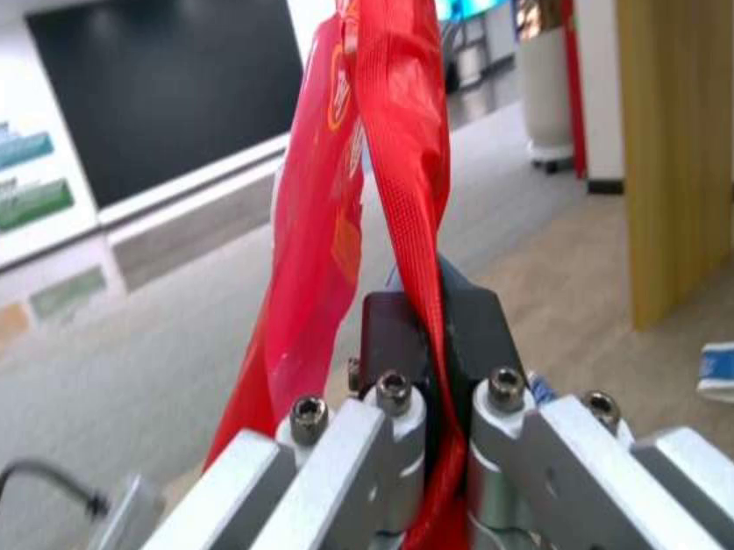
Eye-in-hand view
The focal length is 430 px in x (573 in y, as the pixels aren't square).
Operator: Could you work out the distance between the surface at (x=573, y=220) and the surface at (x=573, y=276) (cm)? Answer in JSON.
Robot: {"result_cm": 36}
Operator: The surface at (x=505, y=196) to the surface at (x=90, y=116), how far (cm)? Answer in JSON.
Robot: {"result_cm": 506}
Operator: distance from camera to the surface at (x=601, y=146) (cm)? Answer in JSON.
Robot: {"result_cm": 150}
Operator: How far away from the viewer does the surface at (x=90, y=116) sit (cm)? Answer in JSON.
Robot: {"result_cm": 500}
